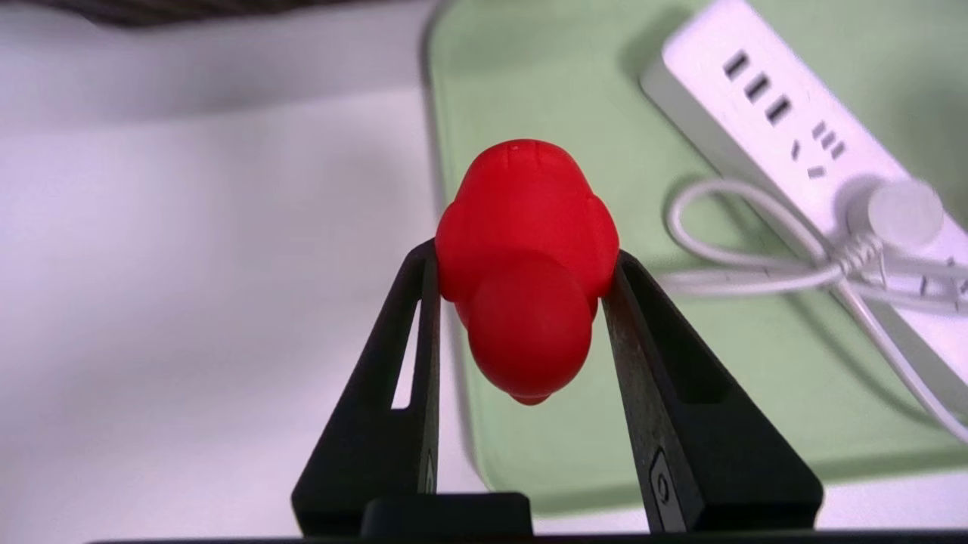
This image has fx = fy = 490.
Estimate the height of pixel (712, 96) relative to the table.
3.1 cm.
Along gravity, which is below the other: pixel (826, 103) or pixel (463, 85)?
Pixel (463, 85).
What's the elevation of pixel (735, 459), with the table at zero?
17.6 cm.
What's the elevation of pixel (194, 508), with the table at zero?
0.0 cm.
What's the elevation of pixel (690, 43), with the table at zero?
3.2 cm.
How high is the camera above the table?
25.4 cm.
